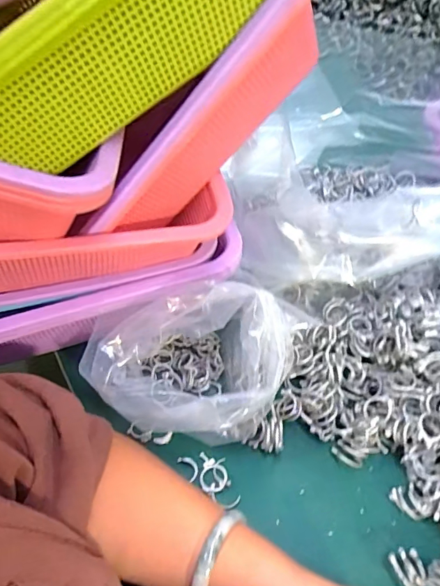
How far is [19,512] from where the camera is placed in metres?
0.211

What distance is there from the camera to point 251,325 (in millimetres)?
341

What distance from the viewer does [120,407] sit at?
0.343 meters

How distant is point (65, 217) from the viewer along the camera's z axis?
0.305 metres

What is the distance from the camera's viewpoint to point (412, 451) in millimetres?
348

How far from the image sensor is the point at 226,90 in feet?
0.995

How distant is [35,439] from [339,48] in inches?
30.90

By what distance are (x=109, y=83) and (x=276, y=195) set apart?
0.168 meters

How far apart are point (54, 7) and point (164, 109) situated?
0.088 metres

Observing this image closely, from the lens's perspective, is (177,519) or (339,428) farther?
(339,428)

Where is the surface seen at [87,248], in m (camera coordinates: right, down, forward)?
(-0.092, -0.028, 0.312)

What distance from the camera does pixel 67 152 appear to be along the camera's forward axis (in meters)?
0.292

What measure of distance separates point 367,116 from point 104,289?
0.358 m

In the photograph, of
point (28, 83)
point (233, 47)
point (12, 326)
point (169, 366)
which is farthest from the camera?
point (169, 366)

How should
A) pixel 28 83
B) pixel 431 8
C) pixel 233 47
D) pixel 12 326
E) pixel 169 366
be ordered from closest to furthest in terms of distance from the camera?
pixel 28 83, pixel 233 47, pixel 12 326, pixel 169 366, pixel 431 8

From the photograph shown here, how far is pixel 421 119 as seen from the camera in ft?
1.709

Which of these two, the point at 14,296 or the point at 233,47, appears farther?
the point at 14,296

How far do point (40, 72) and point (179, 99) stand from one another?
0.088m

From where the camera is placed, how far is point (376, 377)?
39.5cm

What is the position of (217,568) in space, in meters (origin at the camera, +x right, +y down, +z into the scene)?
(-0.002, 0.171, 0.253)

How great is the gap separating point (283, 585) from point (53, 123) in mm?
305

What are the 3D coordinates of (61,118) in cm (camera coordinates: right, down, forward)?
(-9.5, -10.0, 27.8)

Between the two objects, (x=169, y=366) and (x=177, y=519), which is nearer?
(x=177, y=519)
